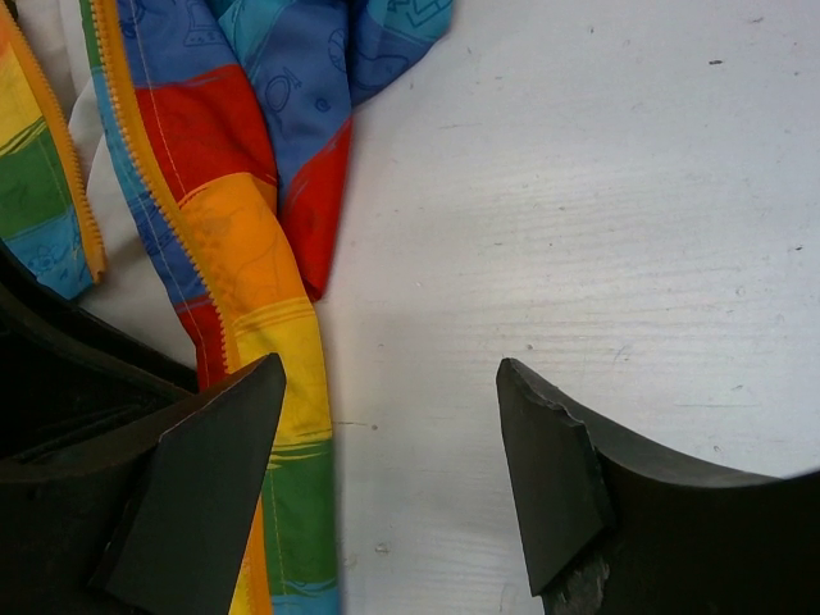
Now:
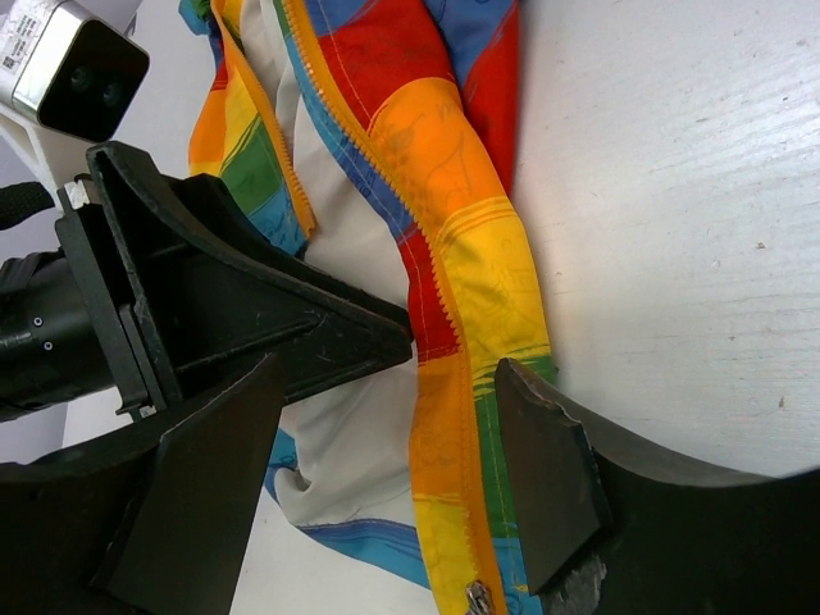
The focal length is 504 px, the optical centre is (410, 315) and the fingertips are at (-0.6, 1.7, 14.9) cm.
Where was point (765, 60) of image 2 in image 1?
[540, 213]
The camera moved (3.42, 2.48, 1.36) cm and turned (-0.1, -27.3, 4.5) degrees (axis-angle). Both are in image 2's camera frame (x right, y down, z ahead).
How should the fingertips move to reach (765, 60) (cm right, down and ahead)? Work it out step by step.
Same point in image 1: (540, 213)
Lens distortion: small
Corrected for the turn = (540, 213) rotated by (0.1, 27.3, -4.5) degrees = (847, 158)
Disparity in y = 158 - 60 = 98 px
Pixels from centre = 158 - 315 = -157 px
Depth = (focal length · move down - pixels from centre · move ahead) / disparity = (504 · 2.48 - (-157) · 1.36) / 98 = (1249.92 - (-213.52)) / 98 = 1463.44 / 98 = 14.9 cm
Right of the camera ≈ 10.7 cm
Down from the camera ≈ -7.6 cm
From the fingertips = (right, down, depth) - fingertips = (10.7, -7.6, 14.9) - (-0.6, 1.7, 14.9) = (11.3, -9.3, 0.0) cm
Between the fingers? no
